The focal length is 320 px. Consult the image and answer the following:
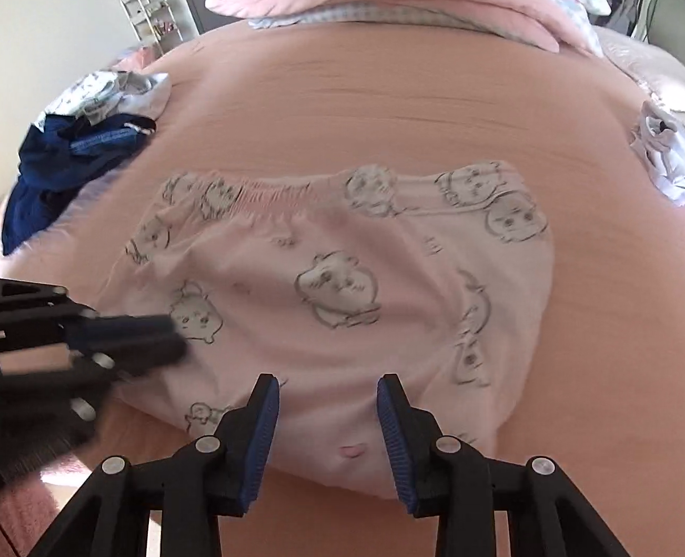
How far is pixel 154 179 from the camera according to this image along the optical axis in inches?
10.98

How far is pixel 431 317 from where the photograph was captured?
0.14 meters

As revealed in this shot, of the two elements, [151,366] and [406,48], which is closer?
[151,366]

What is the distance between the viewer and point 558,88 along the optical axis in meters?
0.30

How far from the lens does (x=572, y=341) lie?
0.437 feet

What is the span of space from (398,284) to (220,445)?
10.0cm

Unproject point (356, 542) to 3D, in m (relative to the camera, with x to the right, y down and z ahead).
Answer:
(0.007, 0.107, 0.100)

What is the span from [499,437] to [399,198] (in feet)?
0.42

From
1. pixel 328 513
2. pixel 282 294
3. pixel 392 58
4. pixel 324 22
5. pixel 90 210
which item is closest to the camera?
pixel 328 513

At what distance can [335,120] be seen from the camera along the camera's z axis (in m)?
0.28

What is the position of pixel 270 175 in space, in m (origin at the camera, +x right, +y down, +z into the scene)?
(-0.055, -0.081, 0.241)

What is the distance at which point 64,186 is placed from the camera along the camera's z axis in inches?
11.43

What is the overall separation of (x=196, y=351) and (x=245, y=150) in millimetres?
201

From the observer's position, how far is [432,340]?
0.13 m

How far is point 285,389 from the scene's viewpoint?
12.6 cm

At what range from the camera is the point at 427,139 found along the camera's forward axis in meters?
0.24

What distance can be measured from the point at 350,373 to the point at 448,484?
6.9 cm

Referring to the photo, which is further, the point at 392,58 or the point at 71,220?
the point at 392,58

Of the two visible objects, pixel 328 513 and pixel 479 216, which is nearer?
pixel 328 513

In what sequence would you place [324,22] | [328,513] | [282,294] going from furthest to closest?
1. [324,22]
2. [282,294]
3. [328,513]

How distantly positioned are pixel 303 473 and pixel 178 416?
0.206ft

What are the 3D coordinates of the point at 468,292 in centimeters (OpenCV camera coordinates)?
(5.6, 0.6, 13.6)

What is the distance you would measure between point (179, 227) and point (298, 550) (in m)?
0.19
